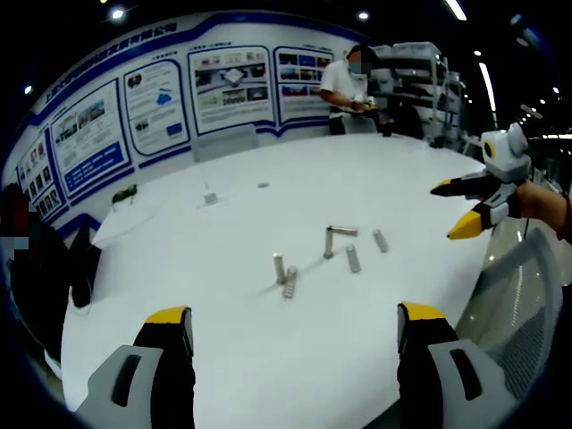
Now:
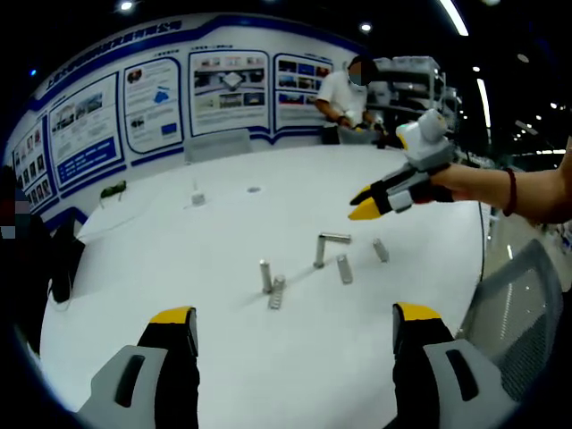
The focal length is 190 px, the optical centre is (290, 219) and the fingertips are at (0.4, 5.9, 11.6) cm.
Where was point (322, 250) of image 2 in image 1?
[330, 242]
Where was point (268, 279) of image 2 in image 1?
[281, 270]
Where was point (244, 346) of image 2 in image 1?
[260, 334]
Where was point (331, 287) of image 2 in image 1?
[340, 276]
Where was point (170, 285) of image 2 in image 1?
[186, 283]
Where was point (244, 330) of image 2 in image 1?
[260, 319]
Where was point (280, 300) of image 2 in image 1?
[293, 290]
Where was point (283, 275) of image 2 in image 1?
[295, 266]
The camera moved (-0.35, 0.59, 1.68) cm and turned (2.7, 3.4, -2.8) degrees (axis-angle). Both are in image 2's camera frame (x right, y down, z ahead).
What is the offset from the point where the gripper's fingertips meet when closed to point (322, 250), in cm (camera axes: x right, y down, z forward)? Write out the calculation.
In image 1: (330, 242)
Lens distortion: small
With the camera's turn undone = (330, 242) rotated by (-2.7, -3.4, 2.8) degrees = (317, 253)
Parallax in x = 317 - 322 = -5 px, too small to triangulate
Depth by eye ≈ 27.7 cm
Right of the camera ≈ 4.7 cm
Down from the camera ≈ 4.7 cm
From the fingertips = (right, down, depth) - fingertips = (4.7, 4.7, 27.7) - (0.4, 5.9, 11.6) = (4.3, -1.2, 16.1) cm
Between the fingers? no
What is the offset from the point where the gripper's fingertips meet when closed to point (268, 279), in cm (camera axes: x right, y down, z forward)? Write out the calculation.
In image 1: (281, 270)
Lens distortion: small
With the camera's turn undone = (281, 270) rotated by (-2.7, -3.4, 2.8) degrees = (267, 279)
Parallax in x = 267 - 268 = -1 px, too small to triangulate
Depth by eye ≈ 23.5 cm
Right of the camera ≈ -2.9 cm
Down from the camera ≈ 7.8 cm
From the fingertips = (right, down, depth) - fingertips = (-2.9, 7.8, 23.5) - (0.4, 5.9, 11.6) = (-3.3, 1.9, 11.9) cm
Between the fingers? no
